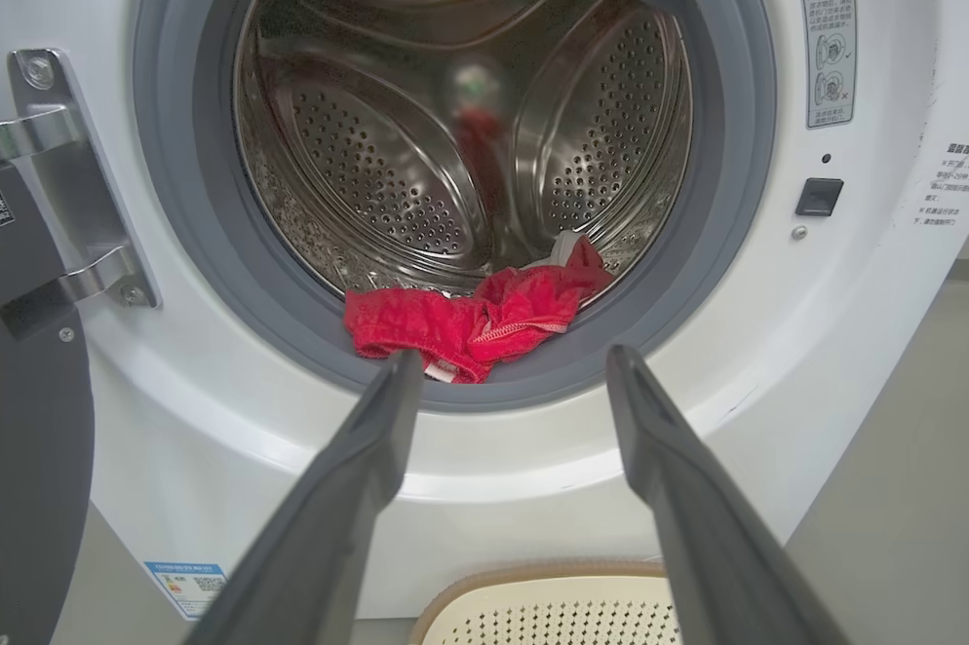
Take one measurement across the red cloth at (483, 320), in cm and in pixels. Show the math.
Real size ≈ 18.3 cm
Edge pixels: (356, 350), (589, 296)
Size in the image = √((589 - 356)² + (350 - 296)²) = 239 px
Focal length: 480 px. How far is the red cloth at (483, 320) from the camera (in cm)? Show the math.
Depth = focal length · real size / size in the image = 480 · 18.3 / 239 = 36.8 cm
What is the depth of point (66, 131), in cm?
21.6
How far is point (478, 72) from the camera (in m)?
0.543
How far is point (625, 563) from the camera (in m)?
0.404
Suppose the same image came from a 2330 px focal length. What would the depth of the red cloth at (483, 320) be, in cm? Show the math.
Depth = focal length · real size / size in the image = 2330 · 18.3 / 239 = 178.4 cm
